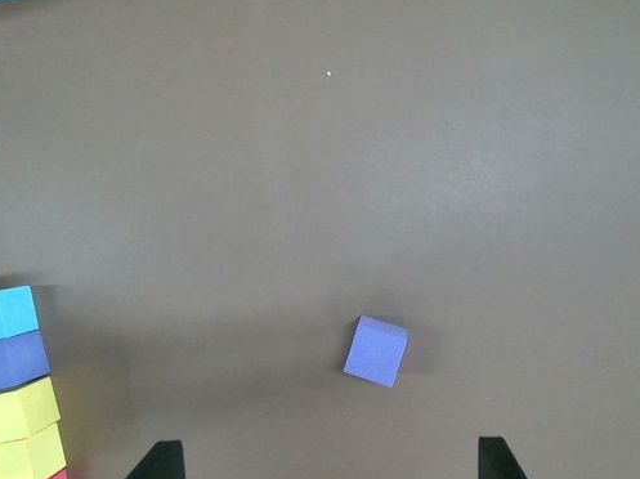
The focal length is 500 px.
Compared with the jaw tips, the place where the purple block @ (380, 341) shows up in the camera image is higher.
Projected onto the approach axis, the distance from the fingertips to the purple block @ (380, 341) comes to 16 in.
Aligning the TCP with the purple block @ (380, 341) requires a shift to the right.
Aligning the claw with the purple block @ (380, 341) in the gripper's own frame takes 1 in to the right and 3 in down.
